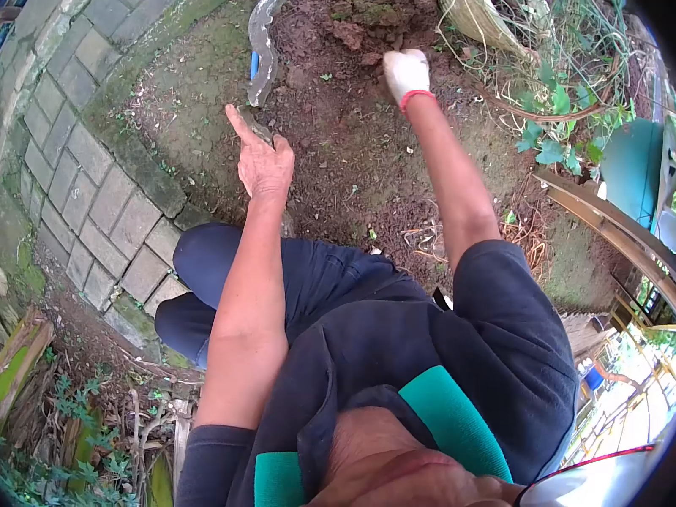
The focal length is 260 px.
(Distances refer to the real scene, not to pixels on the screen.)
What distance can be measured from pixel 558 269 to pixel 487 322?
1051 millimetres

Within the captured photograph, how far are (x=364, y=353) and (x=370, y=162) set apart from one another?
1.294 ft

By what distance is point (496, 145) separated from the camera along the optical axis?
1.672 ft

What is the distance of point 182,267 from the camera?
0.381 meters

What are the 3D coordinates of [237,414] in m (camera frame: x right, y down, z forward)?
(-0.080, 0.135, 0.173)

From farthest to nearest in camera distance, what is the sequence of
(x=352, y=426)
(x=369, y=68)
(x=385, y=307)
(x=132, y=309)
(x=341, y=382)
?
(x=132, y=309) → (x=369, y=68) → (x=385, y=307) → (x=341, y=382) → (x=352, y=426)

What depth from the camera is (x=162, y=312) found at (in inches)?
17.54

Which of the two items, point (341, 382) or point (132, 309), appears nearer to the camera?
point (341, 382)

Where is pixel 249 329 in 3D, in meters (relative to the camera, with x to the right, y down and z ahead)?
(-0.087, 0.076, 0.240)

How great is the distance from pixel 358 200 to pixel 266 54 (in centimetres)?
34.2

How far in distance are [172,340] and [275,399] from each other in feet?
1.273

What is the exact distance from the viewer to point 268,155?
347 mm

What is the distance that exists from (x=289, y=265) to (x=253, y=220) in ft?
0.324

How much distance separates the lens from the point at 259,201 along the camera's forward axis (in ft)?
1.138

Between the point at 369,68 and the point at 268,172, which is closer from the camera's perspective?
the point at 268,172

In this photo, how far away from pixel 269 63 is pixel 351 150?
236 mm

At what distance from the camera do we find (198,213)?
60.2cm

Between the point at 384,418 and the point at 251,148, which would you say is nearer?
the point at 384,418

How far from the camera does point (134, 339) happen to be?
71.0 cm

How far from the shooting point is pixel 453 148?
29.0 centimetres

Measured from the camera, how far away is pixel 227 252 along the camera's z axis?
36.3 cm

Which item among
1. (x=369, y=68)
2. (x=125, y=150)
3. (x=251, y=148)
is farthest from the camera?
(x=125, y=150)

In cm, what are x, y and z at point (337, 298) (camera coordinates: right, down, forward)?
(0.0, 7.0, 40.0)
